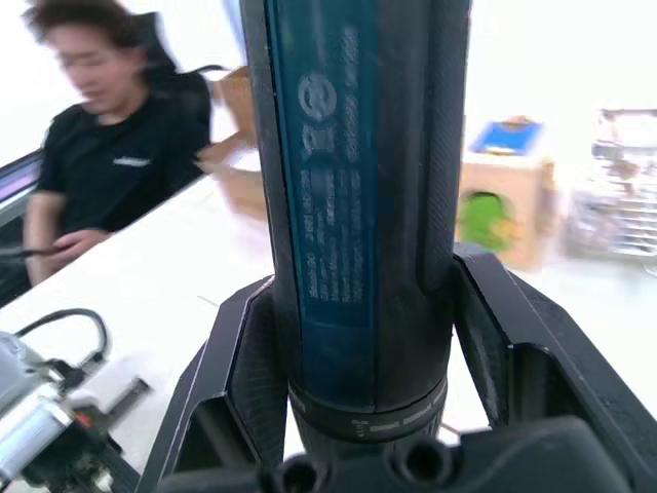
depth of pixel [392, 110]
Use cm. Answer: Depth: 5.7 centimetres.
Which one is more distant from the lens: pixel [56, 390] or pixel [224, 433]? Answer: Probably pixel [56, 390].
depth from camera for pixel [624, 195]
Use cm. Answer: It's 36.4 centimetres away.
